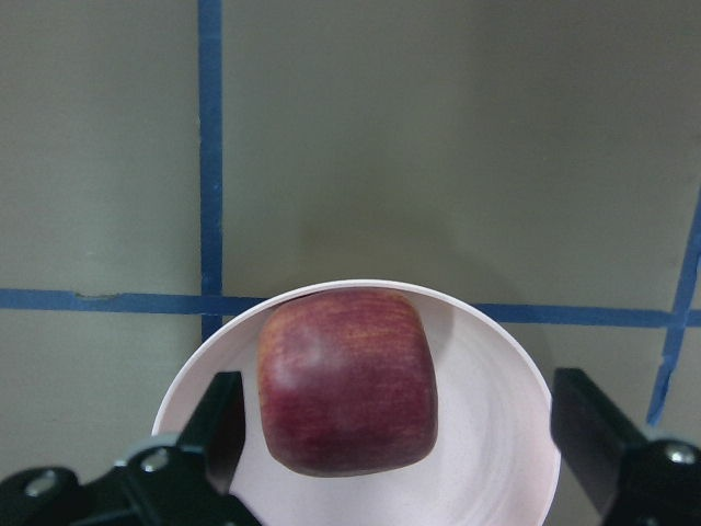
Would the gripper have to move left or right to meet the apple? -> left
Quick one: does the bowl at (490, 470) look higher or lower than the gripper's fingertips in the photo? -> lower
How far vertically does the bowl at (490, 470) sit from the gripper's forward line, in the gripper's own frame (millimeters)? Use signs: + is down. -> +95
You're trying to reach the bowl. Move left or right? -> right
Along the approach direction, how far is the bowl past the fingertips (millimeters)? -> 98
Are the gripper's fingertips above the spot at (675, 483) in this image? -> yes
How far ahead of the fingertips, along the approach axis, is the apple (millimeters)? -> 17
